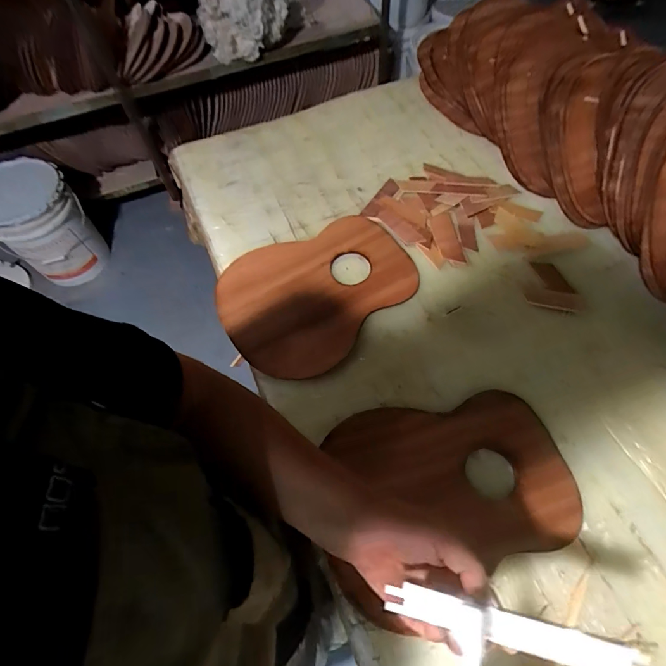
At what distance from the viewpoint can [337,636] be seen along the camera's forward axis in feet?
3.525

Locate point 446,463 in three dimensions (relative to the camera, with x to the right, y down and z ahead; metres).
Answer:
(0.143, 0.165, 0.512)

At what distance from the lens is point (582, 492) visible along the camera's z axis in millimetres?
496

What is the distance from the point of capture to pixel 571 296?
61.1cm

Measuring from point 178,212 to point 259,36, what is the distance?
2.775 ft

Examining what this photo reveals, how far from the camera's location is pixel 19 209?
4.655 feet

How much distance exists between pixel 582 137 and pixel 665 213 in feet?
0.545

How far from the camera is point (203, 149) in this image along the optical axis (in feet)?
2.692

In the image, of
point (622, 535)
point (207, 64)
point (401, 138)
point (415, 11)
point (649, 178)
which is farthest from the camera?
point (415, 11)

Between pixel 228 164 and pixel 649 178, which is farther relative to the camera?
pixel 228 164

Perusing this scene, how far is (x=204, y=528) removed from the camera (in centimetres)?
25.6

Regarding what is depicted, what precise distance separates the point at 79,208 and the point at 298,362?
4.754 ft

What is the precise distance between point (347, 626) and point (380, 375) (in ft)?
0.967

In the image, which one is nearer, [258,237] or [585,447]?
[585,447]

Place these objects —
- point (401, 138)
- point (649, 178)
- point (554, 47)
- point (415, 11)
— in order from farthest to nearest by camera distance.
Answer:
point (415, 11)
point (401, 138)
point (554, 47)
point (649, 178)

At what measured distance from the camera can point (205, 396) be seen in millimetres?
346

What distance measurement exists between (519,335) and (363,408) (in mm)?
246

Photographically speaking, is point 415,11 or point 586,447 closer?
point 586,447

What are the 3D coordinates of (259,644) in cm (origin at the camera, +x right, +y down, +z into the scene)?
(-5.2, 22.0, 28.7)

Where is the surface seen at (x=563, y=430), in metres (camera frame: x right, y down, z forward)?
(0.298, 0.127, 0.526)

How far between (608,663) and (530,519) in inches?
7.91

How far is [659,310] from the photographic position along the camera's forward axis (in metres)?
0.608

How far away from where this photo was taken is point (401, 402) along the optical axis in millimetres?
552
